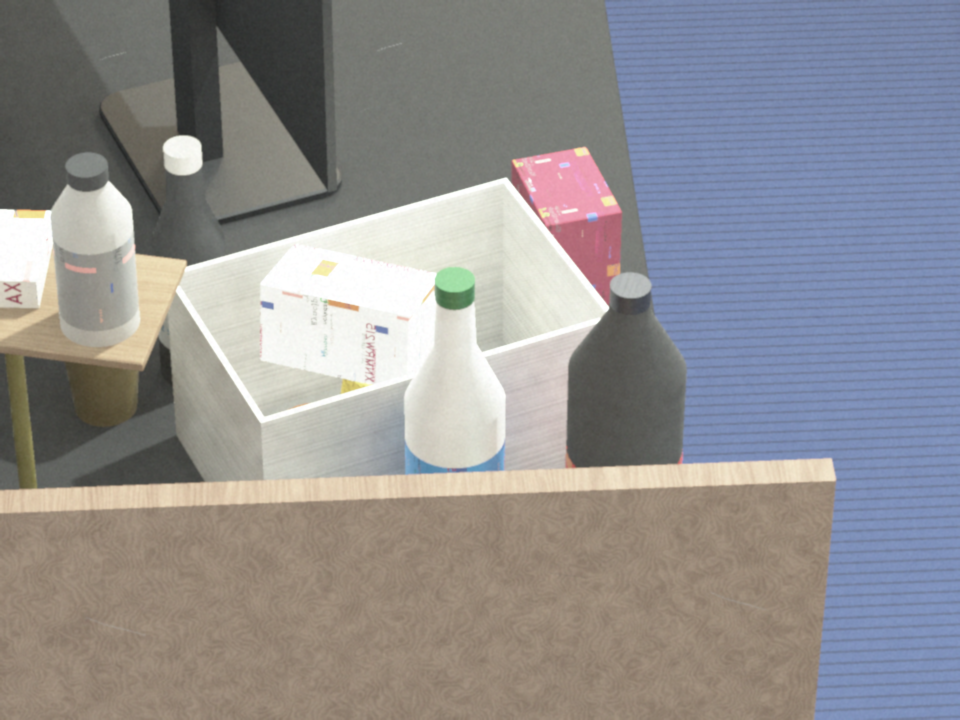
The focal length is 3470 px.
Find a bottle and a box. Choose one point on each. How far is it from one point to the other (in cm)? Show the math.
Bottle: at (94, 256), depth ≈ 250.2 cm
Box: at (346, 316), depth ≈ 269.3 cm
Gap in the image plane ≈ 17.9 cm
Depth gap = 269.3 - 250.2 = 19.1 cm
Straight-line distance = √(gap in the image plane² + depth gap²) = √(17.9² + 19.1²) = 26.2 cm
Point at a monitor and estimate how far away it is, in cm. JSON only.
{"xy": [235, 107], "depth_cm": 320.3}
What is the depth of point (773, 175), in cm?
459.4
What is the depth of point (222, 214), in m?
3.08
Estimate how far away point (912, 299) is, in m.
4.39
